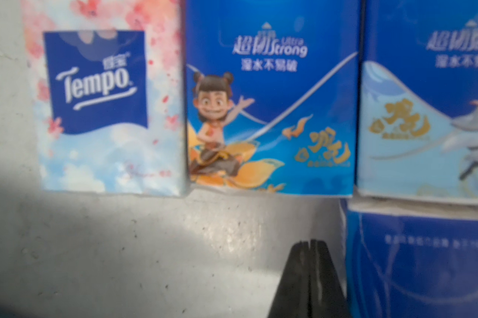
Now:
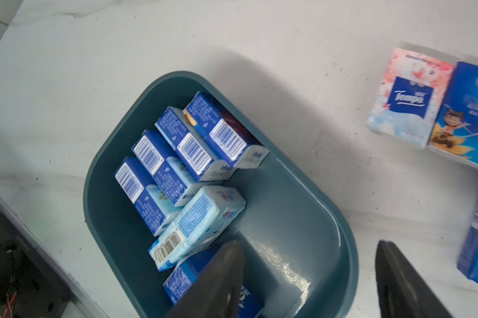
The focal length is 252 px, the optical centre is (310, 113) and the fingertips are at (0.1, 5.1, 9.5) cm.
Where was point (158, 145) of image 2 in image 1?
out of view
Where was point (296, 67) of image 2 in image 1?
out of view
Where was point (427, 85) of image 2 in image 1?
[124, 27]
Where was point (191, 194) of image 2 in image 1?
out of view
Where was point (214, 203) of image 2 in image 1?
out of view
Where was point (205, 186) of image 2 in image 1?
out of view
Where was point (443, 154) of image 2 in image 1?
[229, 194]
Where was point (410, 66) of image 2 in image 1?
out of view
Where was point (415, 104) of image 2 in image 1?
[114, 94]
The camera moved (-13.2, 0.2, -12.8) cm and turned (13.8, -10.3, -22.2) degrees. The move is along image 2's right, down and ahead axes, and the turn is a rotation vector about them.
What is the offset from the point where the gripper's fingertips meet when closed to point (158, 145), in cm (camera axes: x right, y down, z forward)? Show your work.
Same point in image 1: out of view, so can't triangulate
Depth ≈ 23.6 cm
Right of the camera ≈ -14.3 cm
Down from the camera ≈ 2.8 cm
From the fingertips = (right, down, depth) - fingertips = (-14.3, 2.8, 23.6) - (0.1, 5.1, 9.5) = (-14.4, -2.3, 14.1) cm
Between the fingers? no
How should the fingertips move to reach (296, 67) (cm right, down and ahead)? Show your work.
Same point in image 1: out of view, so can't triangulate
Depth ≈ 27.6 cm
Right of the camera ≈ -1.5 cm
Down from the camera ≈ -4.7 cm
From the fingertips = (right, down, depth) - fingertips = (-1.5, -4.7, 27.6) - (0.1, 5.1, 9.5) = (-1.6, -9.8, 18.1) cm
Between the fingers? no
